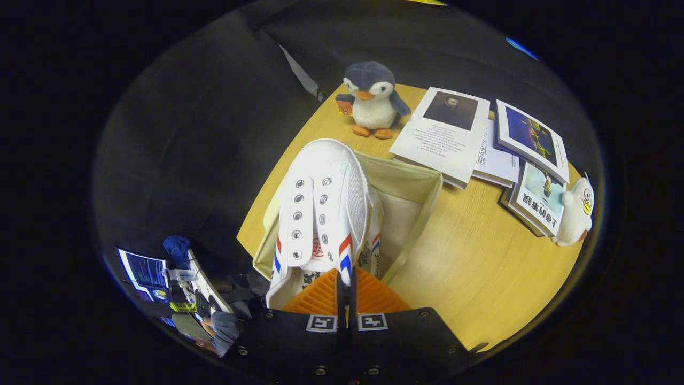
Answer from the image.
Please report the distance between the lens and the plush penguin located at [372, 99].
Around 29.6cm.
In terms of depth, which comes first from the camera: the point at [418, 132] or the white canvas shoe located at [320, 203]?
The white canvas shoe located at [320, 203].
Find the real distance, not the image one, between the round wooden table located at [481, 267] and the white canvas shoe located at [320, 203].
Around 36.5cm.
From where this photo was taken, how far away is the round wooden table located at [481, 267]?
Around 26.4cm.
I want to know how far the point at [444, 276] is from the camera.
Around 29.0cm.
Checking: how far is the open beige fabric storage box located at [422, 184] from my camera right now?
Around 24.2cm.
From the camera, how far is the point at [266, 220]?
Around 48.2cm.
